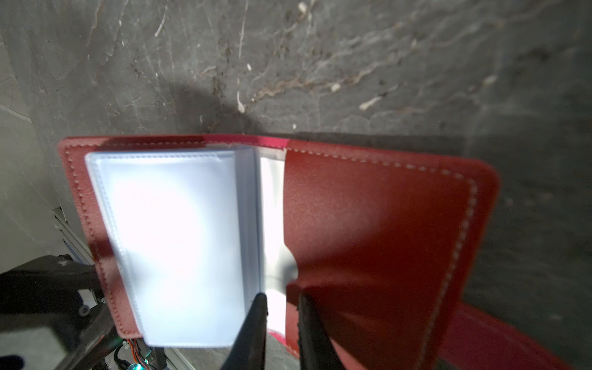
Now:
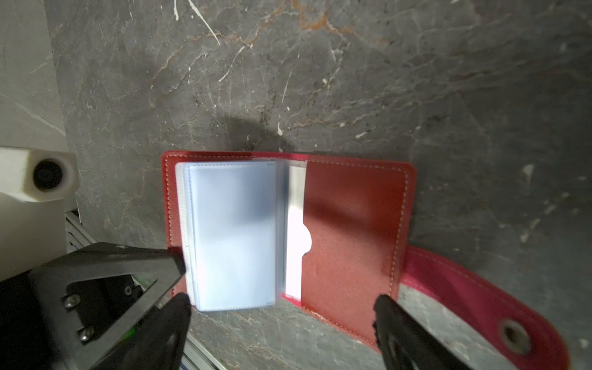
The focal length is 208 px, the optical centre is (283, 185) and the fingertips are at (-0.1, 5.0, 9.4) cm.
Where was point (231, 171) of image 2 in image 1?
[158, 166]
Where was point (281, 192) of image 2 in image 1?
[250, 196]
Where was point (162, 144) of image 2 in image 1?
[112, 132]
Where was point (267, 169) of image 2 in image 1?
[219, 163]
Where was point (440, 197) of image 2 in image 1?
[530, 220]
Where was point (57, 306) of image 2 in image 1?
out of view
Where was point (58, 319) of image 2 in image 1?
out of view
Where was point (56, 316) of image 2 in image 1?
out of view
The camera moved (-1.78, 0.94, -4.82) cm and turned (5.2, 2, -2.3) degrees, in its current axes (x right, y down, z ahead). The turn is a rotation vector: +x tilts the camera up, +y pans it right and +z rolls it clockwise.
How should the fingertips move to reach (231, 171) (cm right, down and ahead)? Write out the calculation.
Same point in image 1: (158, 166)
Lens distortion: small
Without the rotation = (158, 166) rotated by (-5.2, -2, 2.3) degrees = (149, 179)
Parallax in x = 149 - 231 = -82 px
Pixels from centre = 149 - 283 = -134 px
Depth = (focal length * move right - pixels from centre * move ahead) / parallax = (208 * (-1.78) - (-134) * (-4.82)) / (-82) = (-370.24 - 645.88) / (-82) = -1016.12 / (-82) = 12.4 cm
Right of the camera = (x - centre x) * depth / focal length = (231 - 283) * 12.4 / 208 = -3.1 cm
Down from the camera = (y - centre y) * depth / focal length = (171 - 185) * 12.4 / 208 = -0.8 cm
From the fingertips = (right, down, depth) - fingertips = (-3.1, -0.8, 12.4) - (-0.1, 5.0, 9.4) = (-3.0, -5.8, 3.0) cm
Would closing now pinch that exact spot? no
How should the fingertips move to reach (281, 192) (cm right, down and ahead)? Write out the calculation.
Same point in image 1: (250, 196)
Lens distortion: small
Without the rotation = (250, 196) rotated by (-5.2, -2, 2.3) degrees = (241, 214)
Parallax in x = 241 - 281 = -40 px
Pixels from centre = 241 - 283 = -42 px
Depth = (focal length * move right - pixels from centre * move ahead) / parallax = (208 * (-1.78) - (-42) * (-4.82)) / (-40) = (-370.24 - 202.44) / (-40) = -572.68 / (-40) = 14.3 cm
Right of the camera = (x - centre x) * depth / focal length = (281 - 283) * 14.3 / 208 = -0.1 cm
Down from the camera = (y - centre y) * depth / focal length = (192 - 185) * 14.3 / 208 = 0.5 cm
From the fingertips = (right, down, depth) - fingertips = (-0.1, 0.5, 14.3) - (-0.1, 5.0, 9.4) = (0.0, -4.5, 4.9) cm
Would closing now pinch that exact spot? no
